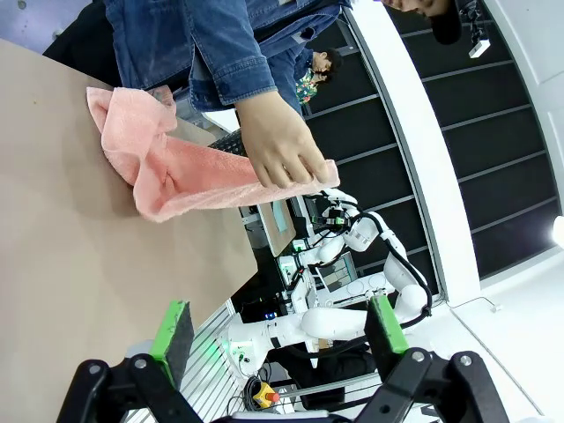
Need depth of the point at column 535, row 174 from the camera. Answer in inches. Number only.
145.6
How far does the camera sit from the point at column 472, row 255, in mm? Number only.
4019
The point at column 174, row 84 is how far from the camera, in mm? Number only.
712
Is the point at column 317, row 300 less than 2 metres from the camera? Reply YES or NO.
NO
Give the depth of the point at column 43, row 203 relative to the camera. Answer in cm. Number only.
37.3
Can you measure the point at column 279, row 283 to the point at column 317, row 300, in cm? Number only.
80.7
